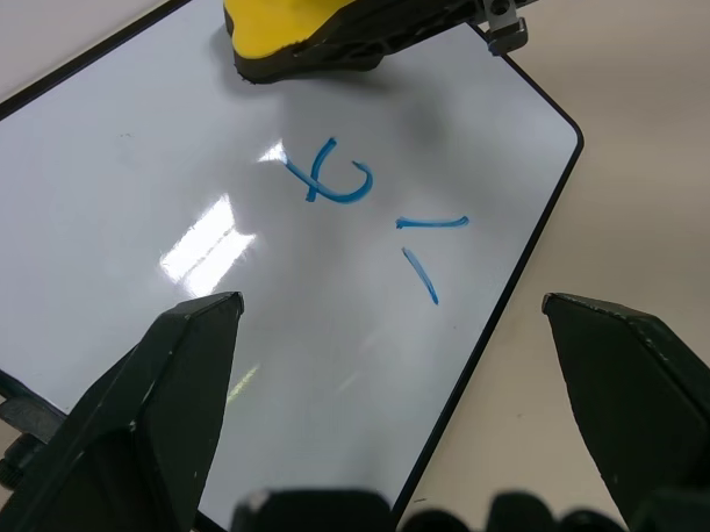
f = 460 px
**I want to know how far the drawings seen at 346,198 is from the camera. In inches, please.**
7.6

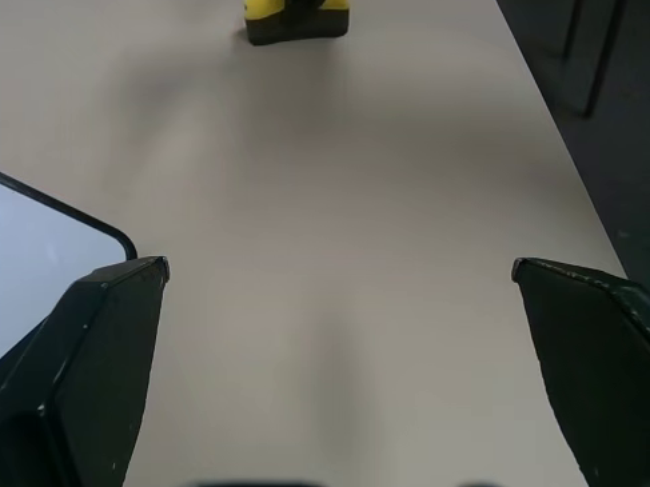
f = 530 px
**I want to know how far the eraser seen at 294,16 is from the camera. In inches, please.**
14.2

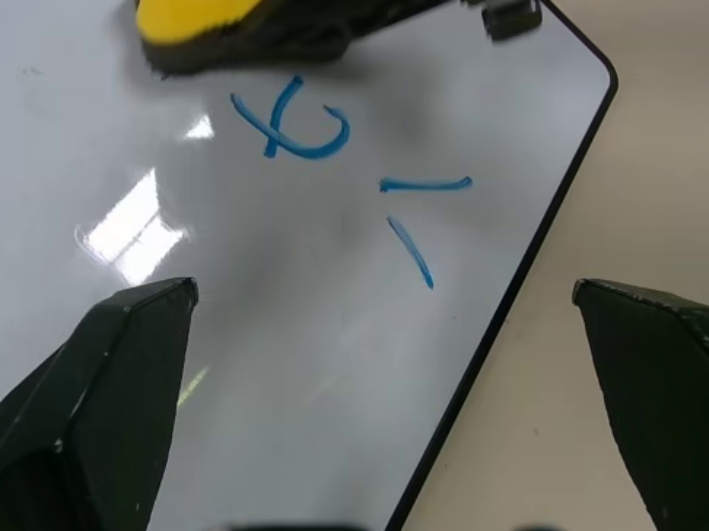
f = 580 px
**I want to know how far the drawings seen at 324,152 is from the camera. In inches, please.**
7.5

